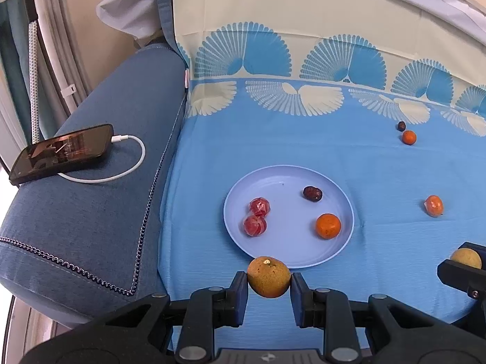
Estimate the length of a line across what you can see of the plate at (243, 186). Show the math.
True size: about 19.7 cm
Edges: (226, 197), (351, 234)
Size in pixels = sqrt((351 - 226)^2 + (234 - 197)^2) = 130 px
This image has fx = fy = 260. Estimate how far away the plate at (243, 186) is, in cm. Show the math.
Distance = focal length * true size / size in pixels = 260 * 19.7 / 130 = 39.4 cm
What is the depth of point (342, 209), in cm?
40.1
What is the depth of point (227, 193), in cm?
42.9
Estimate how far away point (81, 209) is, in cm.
22.7
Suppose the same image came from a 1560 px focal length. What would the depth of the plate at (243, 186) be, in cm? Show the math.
Distance = focal length * true size / size in pixels = 1560 * 19.7 / 130 = 236.4 cm
